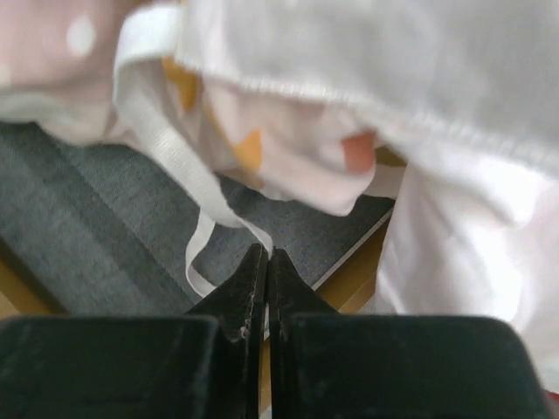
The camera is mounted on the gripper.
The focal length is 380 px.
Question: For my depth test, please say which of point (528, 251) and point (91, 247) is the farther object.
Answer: point (91, 247)

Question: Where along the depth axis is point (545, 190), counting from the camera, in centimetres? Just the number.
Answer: 9.2

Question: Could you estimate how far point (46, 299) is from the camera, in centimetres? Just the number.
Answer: 18.3

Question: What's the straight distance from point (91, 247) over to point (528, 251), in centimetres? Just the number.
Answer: 18.9

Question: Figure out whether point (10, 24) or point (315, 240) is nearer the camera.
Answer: point (10, 24)

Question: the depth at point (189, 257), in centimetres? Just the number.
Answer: 21.2

